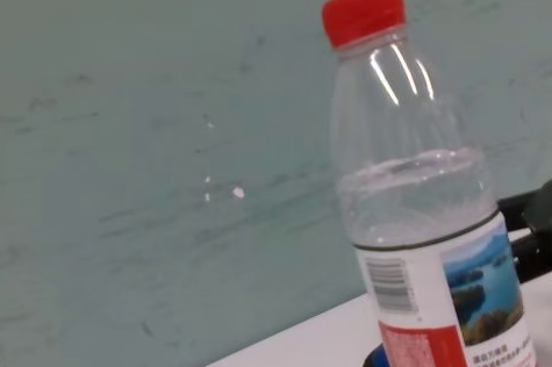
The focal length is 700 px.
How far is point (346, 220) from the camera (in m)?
0.302
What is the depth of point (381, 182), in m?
0.282
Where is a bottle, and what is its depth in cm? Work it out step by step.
Location: (422, 216)
Edges: (348, 232), (490, 188)
Size in pixels = √((490 - 348)² + (232 - 188)²) = 149 px
Actual size ≈ 6.1 cm
Depth = focal length · actual size / size in pixels = 700 · 6.1 / 149 = 28.7 cm
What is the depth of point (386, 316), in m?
0.300
